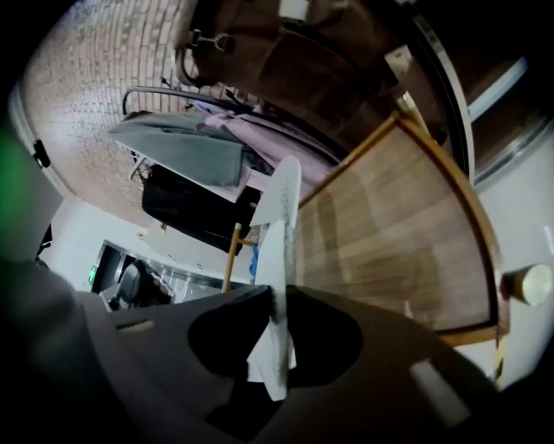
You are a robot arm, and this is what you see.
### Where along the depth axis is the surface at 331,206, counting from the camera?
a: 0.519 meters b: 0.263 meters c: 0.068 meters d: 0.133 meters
b

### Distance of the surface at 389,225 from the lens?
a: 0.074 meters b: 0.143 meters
b

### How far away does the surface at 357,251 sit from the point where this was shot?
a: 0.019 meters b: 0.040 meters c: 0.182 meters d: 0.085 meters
c

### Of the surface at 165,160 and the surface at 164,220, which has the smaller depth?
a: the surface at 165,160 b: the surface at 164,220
a

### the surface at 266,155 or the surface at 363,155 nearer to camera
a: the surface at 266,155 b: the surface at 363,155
b

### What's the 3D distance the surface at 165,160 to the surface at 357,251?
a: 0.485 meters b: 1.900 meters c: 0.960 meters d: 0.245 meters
a

